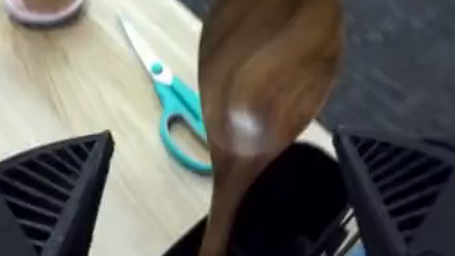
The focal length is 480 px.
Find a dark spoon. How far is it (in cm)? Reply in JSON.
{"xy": [268, 37], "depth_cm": 23.3}
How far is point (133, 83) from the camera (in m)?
0.455
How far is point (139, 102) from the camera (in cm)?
44.3
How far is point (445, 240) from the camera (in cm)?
12.1
